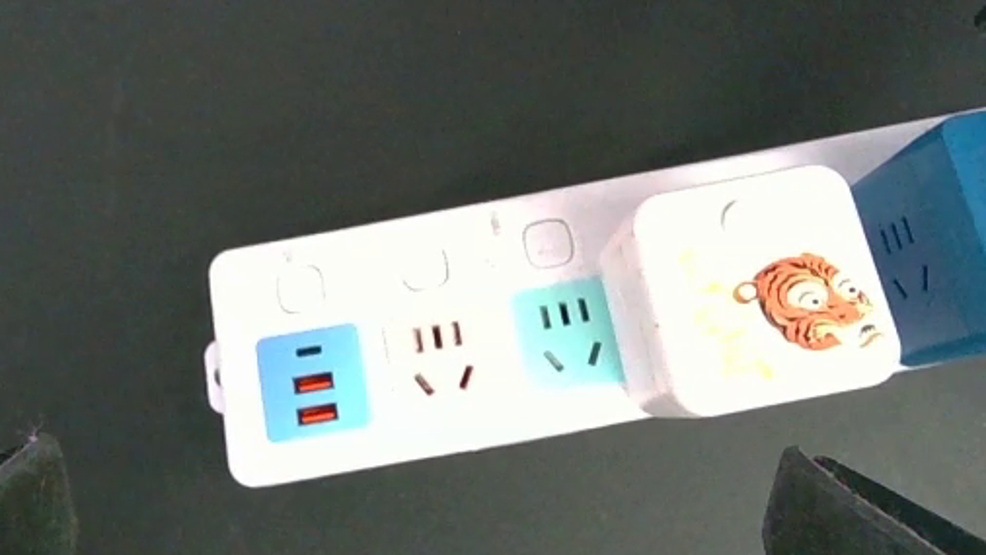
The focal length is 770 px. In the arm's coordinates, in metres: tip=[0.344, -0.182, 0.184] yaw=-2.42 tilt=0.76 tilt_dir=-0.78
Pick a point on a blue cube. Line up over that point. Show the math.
Blue cube: at (948, 207)
Spot straight below the gripper: (457, 485)
Error right in the picture ~ 0.127 m
Error up in the picture ~ 0.068 m
Picture right, in the arm's axes = (cos(yaw), sin(yaw)) = (cos(-2.42), sin(-2.42)) = (-0.751, -0.661)
Picture up, in the arm's axes = (-sin(yaw), cos(yaw)) = (0.661, -0.751)
Move = error right * picture right + error up * picture up = 0.127 * (-0.751, -0.661) + 0.068 * (0.661, -0.751) = (-0.050, -0.135) m
Target = tip + move = (0.344, -0.182) + (-0.050, -0.135) = (0.294, -0.317) m
Distance to move = sqrt((-0.050)**2 + (-0.135)**2) = 0.144 m
Lined up before the move (within 0.02 m)? 0.144 >= 0.02, so no
